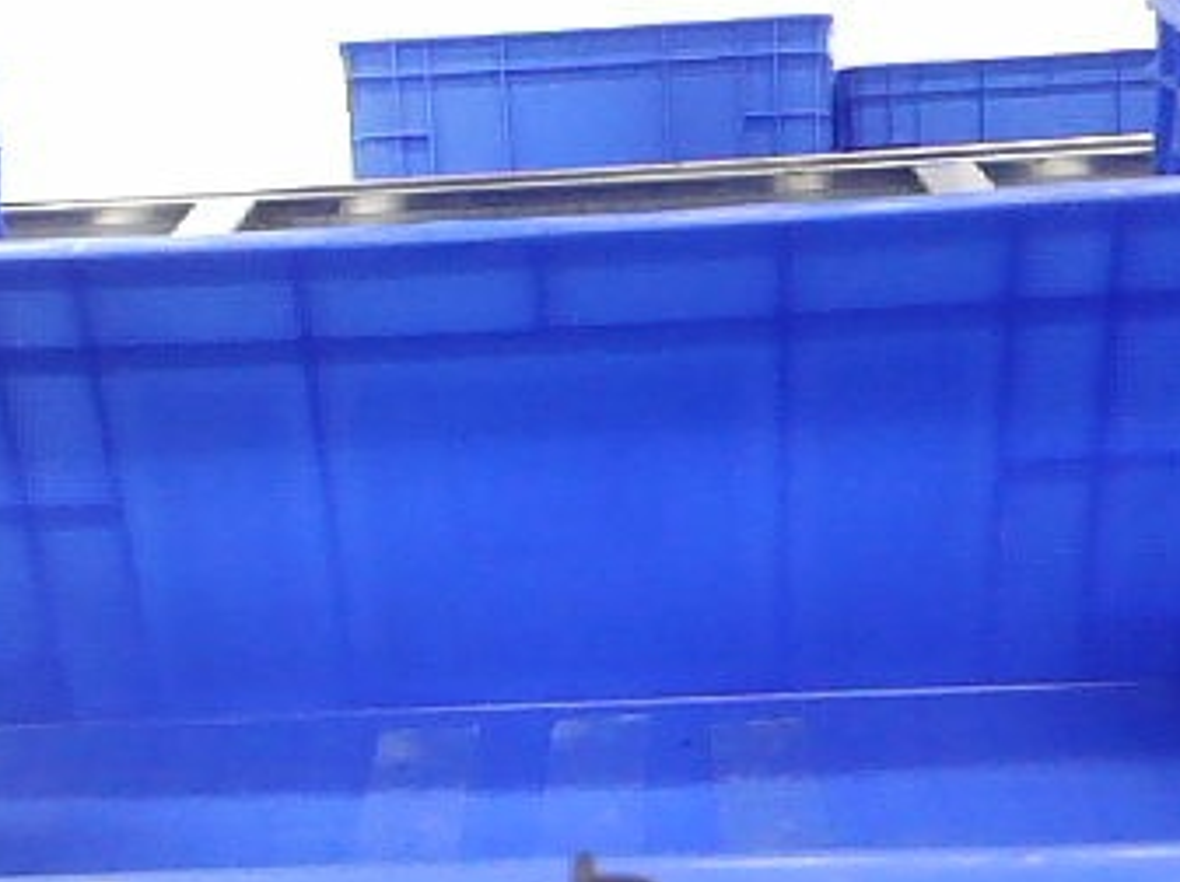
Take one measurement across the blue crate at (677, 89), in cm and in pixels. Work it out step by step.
Actual size: about 41.6 cm
Edges: (351, 112), (830, 83)
Apparent size = sqrt((830 - 351)^2 + (112 - 83)^2) = 480 px
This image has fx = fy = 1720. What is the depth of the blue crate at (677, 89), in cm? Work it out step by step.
Depth = focal length * actual size / apparent size = 1720 * 41.6 / 480 = 149.1 cm
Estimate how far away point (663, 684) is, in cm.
54.7
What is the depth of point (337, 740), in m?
0.541
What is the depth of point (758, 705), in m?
0.545
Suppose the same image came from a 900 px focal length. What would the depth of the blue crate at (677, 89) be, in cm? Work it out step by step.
Depth = focal length * actual size / apparent size = 900 * 41.6 / 480 = 78.0 cm
